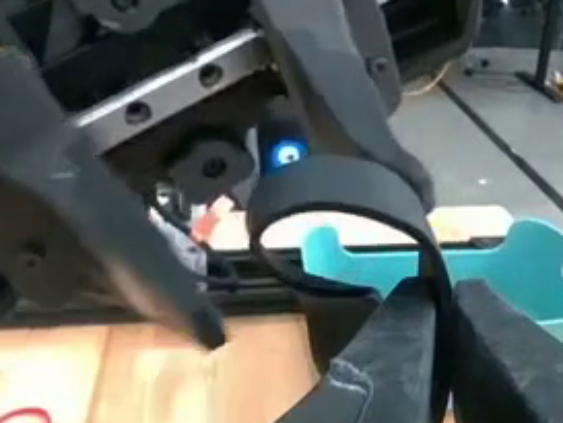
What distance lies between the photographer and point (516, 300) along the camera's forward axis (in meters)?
0.528

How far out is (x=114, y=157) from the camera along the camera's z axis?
179 mm

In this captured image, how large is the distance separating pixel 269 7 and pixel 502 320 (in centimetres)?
8.9

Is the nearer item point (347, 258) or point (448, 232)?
point (347, 258)

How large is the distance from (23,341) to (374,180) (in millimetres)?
457

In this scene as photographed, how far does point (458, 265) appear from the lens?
53.1cm

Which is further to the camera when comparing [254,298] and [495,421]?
[254,298]

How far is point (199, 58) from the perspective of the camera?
0.561 feet

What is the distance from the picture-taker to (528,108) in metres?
3.985

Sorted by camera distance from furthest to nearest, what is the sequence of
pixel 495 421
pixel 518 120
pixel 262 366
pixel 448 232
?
pixel 518 120
pixel 448 232
pixel 262 366
pixel 495 421

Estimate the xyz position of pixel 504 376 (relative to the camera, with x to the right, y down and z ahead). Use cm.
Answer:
(2.5, 1.8, 7.1)

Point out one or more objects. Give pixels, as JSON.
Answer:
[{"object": "black rubber band", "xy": [335, 186]}]

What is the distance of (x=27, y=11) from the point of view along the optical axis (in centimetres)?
16.6

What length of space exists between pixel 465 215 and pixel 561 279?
23.2cm

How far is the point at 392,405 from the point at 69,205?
83 mm

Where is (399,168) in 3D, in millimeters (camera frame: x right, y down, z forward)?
(21, -8, 116)

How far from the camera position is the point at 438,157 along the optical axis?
3.184 m

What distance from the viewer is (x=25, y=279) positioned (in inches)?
6.36
